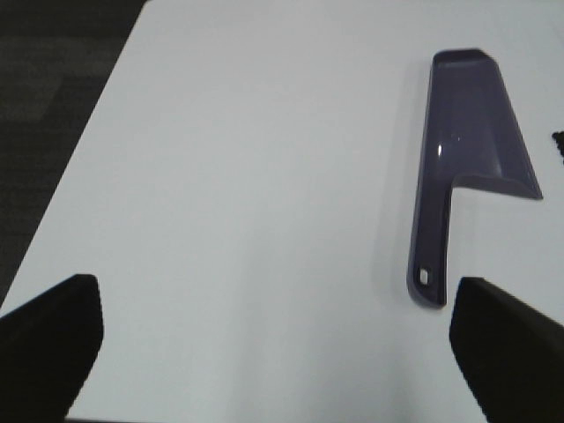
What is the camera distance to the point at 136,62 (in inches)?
21.73

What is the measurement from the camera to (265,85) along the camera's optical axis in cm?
52.0

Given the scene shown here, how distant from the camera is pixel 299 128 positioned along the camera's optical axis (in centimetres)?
47.8

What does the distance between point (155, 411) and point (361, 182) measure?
10.48 inches

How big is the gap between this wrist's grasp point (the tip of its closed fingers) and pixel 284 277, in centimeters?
25.9

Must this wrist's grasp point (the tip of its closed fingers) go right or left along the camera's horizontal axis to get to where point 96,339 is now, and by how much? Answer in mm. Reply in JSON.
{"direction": "left", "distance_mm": 49}

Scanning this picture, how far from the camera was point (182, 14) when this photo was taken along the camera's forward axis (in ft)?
1.998

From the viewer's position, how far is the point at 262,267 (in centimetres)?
38.2

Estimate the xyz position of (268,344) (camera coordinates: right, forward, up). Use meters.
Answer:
(-0.010, 0.344, -0.120)

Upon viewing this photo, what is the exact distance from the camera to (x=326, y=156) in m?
0.453

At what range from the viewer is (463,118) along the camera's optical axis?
0.468m

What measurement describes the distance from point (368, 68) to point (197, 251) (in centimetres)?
30.7

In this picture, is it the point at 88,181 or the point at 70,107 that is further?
the point at 70,107

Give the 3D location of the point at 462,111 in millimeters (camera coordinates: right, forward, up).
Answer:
(196, 473, 87)

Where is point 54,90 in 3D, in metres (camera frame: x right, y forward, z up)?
(-0.811, 1.574, 0.366)

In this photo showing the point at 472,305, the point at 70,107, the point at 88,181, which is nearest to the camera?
the point at 472,305

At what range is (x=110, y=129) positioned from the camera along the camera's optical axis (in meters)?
0.485

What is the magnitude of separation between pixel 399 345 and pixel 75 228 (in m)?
0.306

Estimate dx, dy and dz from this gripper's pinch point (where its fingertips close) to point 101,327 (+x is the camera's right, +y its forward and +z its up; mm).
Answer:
(-49, 0, -6)

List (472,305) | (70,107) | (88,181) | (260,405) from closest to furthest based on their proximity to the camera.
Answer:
(472,305), (260,405), (88,181), (70,107)

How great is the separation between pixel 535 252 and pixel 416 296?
120 millimetres

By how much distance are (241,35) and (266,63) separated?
6.6 centimetres

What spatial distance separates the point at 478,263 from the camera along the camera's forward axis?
38.1cm

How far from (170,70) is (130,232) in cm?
23.1

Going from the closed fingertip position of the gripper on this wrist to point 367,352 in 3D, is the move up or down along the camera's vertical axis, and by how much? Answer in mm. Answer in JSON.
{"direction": "down", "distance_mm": 93}

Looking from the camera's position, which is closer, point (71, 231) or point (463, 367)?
point (463, 367)

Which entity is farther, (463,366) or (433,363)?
(433,363)
